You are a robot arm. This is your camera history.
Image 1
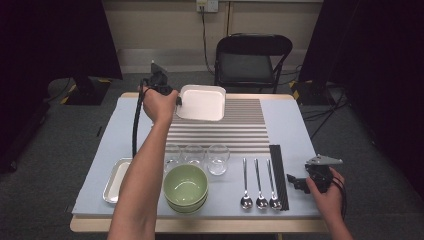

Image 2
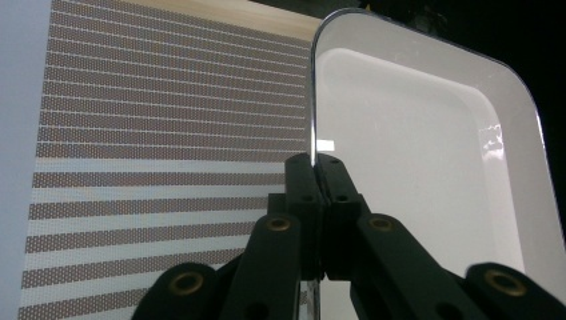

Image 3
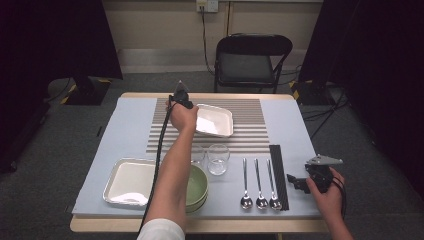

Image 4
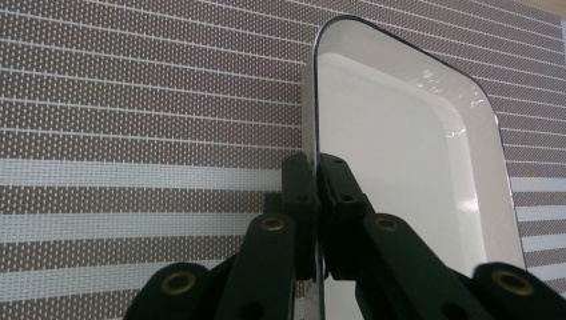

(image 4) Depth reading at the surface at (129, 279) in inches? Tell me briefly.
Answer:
Approximately 5.0 inches.
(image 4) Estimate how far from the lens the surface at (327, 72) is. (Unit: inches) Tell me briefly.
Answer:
Around 7.0 inches.
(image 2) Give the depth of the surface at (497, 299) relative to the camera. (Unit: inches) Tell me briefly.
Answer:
2.1 inches.
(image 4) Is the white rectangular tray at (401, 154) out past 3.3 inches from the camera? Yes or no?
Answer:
Yes
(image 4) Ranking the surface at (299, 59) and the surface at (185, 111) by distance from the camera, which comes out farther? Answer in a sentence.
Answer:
It's the surface at (299, 59).
